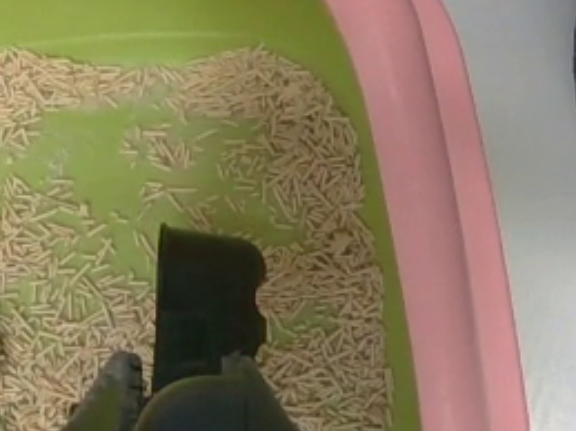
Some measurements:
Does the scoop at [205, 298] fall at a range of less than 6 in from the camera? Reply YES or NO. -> NO
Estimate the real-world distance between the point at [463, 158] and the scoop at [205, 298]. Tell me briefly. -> Around 3 in.
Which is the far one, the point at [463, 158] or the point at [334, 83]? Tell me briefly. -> The point at [334, 83] is deeper.
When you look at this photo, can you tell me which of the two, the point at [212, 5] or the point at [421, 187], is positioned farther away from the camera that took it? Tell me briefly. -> I think the point at [212, 5].
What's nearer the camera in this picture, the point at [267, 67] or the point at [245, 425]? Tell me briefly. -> Looks like the point at [245, 425].
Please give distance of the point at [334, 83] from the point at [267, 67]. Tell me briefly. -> Close to 1 in.
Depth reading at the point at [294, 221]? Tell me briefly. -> It's 12 in away.
